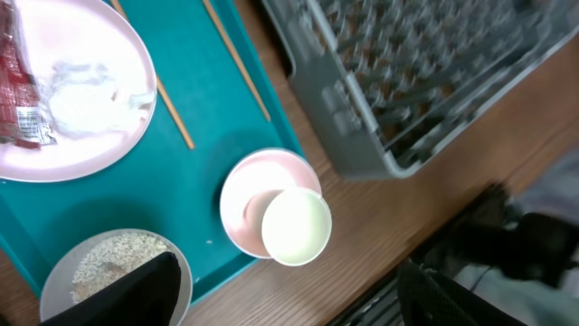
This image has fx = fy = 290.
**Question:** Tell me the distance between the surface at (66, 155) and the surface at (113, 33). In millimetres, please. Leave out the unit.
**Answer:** 129

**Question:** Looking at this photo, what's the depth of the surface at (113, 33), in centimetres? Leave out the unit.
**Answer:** 29.4

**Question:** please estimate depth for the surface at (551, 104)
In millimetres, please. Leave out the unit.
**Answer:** 646

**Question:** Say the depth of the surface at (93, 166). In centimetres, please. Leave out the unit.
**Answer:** 28.1

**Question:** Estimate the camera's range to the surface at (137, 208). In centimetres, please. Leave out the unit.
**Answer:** 30.9

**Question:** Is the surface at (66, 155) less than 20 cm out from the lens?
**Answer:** nope

